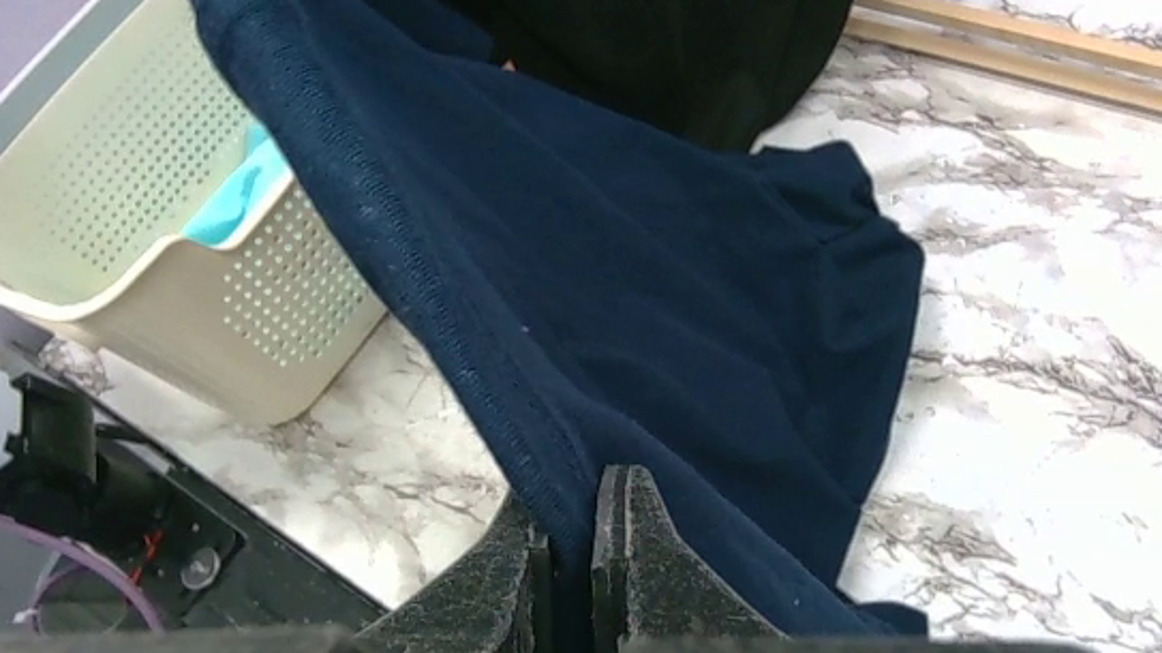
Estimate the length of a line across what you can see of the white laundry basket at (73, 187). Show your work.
Real size: about 32.2 cm
Edges: (16, 83), (328, 382)
Size in pixels = sqrt((328 - 16)^2 + (382 - 83)^2) = 432 px
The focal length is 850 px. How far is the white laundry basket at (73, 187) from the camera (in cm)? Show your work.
Distance from the camera = focal length * real size / size in pixels = 850 * 32.2 / 432 = 63.4 cm
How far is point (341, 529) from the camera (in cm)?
59.7
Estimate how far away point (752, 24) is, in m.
0.568
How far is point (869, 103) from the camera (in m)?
0.645
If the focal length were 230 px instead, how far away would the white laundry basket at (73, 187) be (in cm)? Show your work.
Distance from the camera = focal length * real size / size in pixels = 230 * 32.2 / 432 = 17.1 cm
